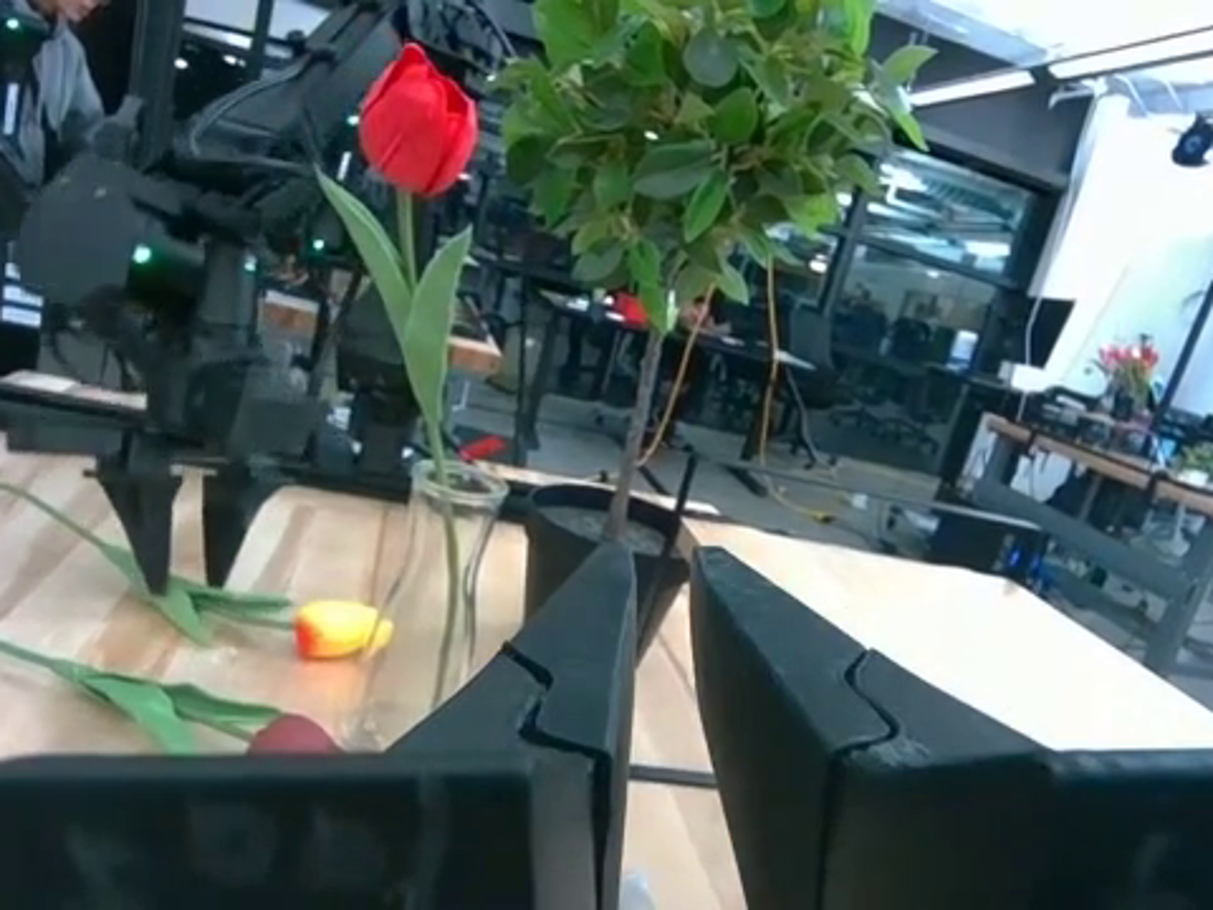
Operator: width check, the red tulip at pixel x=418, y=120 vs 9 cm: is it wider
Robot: no
